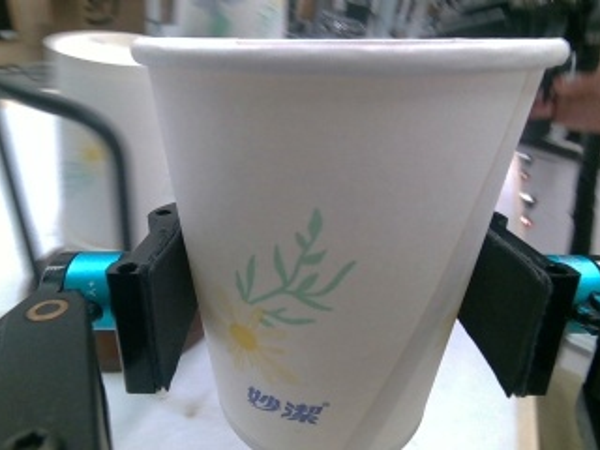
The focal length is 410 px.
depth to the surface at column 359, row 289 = 0.064 m
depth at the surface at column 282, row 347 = 0.073 m
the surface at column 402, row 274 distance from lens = 0.064 m
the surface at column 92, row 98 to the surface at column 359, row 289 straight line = 0.132 m
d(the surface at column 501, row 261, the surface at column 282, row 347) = 0.046 m
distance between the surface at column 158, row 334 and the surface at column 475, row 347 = 0.220 m
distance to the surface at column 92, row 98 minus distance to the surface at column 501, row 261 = 0.066 m
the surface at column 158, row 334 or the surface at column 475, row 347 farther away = The surface at column 475, row 347
